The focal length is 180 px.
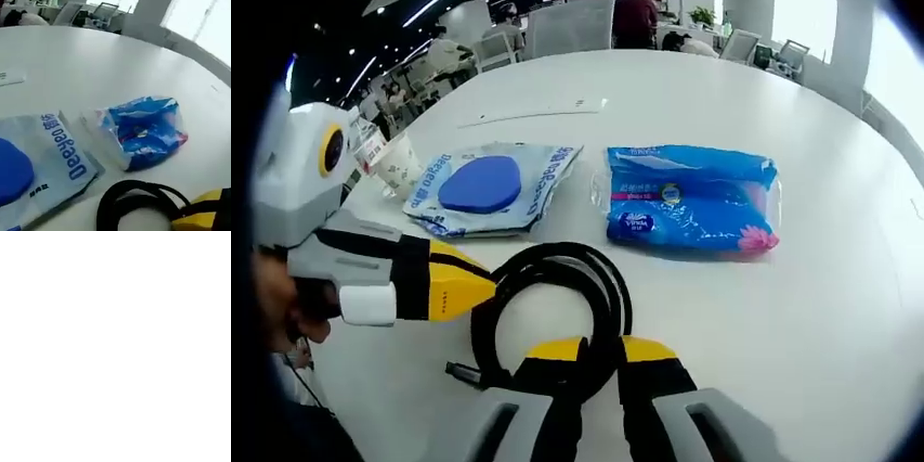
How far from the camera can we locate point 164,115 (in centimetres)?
23.0

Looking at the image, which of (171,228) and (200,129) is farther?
(200,129)

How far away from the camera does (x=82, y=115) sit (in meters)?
0.230

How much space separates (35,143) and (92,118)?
0.280 ft

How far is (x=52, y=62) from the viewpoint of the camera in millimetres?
341

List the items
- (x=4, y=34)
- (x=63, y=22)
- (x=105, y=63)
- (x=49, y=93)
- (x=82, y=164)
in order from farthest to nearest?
(x=63, y=22) > (x=4, y=34) > (x=105, y=63) > (x=49, y=93) > (x=82, y=164)

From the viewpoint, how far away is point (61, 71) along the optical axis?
0.316 m

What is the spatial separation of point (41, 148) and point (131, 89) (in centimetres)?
20.9

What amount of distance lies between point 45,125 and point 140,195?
123mm

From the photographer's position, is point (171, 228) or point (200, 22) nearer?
point (171, 228)

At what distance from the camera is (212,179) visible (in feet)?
0.673

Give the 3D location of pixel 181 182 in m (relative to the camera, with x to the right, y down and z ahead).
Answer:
(0.079, 0.076, 0.187)

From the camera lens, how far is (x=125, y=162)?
0.594 feet

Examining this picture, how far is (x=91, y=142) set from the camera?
0.198 meters

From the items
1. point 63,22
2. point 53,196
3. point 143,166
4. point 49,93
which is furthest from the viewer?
point 63,22

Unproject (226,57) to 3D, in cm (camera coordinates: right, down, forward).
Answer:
(132.0, -79.9, 176.2)

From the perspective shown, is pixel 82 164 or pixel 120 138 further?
pixel 120 138

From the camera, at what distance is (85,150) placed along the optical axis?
18.4 centimetres

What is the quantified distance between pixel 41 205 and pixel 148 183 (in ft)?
0.342

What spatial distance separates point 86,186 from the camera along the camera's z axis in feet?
0.481

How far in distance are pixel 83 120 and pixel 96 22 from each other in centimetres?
260.3

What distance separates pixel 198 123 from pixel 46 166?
0.905 feet

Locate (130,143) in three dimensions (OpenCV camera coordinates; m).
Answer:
(0.017, 0.032, 0.195)
